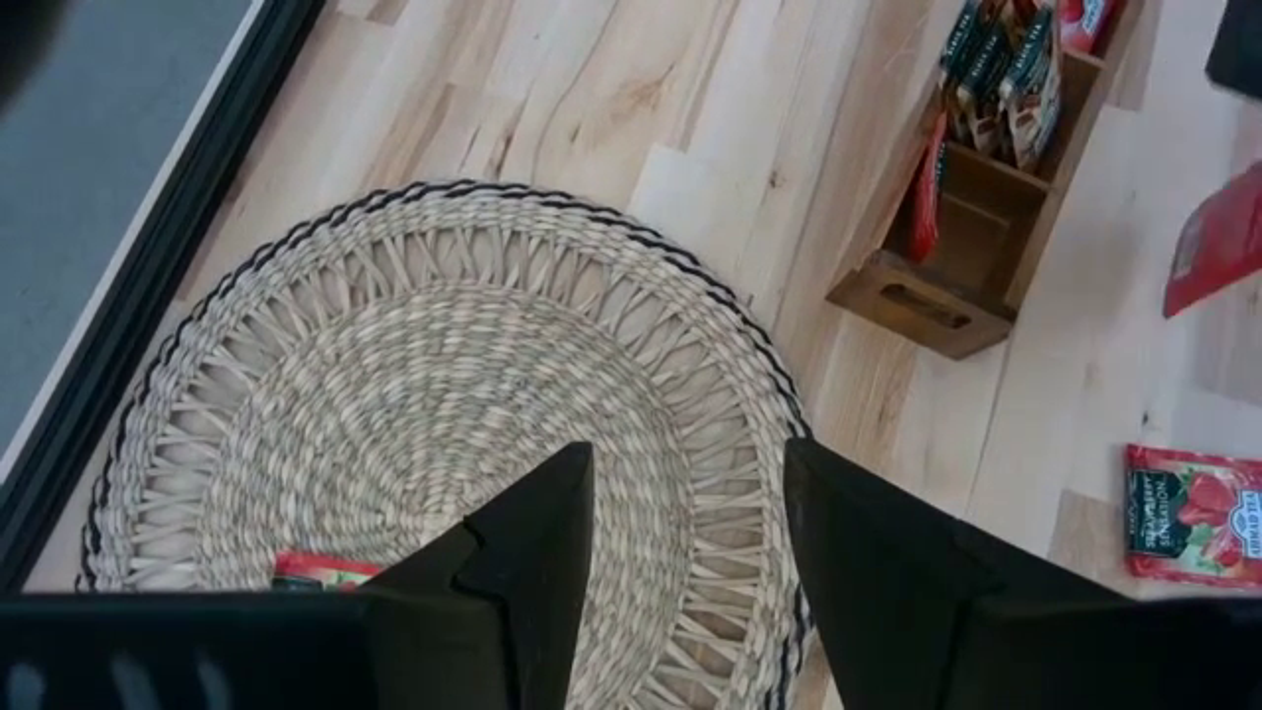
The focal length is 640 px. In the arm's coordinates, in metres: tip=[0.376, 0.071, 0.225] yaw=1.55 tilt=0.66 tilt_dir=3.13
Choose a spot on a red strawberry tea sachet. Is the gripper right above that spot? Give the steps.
Red strawberry tea sachet: pixel (1193, 492)
Spot straight below the gripper: (664, 534)
Gap right in the image ≈ 0.261 m
Gap up in the image ≈ 0.017 m
Image right, in the arm's axes = (cos(yaw), sin(yaw)) = (cos(1.55), sin(1.55)) = (0.021, 1.000)
Image up, in the arm's axes = (-sin(yaw), cos(yaw)) = (-1.000, 0.021)
Move = gap right × image right + gap up × image up = 0.261 × (0.021, 1.000) + 0.017 × (-1.000, 0.021) = (-0.012, 0.261) m
Target = tip + move = (0.376, 0.071) + (-0.012, 0.261) = (0.364, 0.332) m
Length of the move = √((-0.012)² + 0.261²) = 0.261 m
Lined up (within 0.02 m)? 0.261 ≥ 0.02, so no
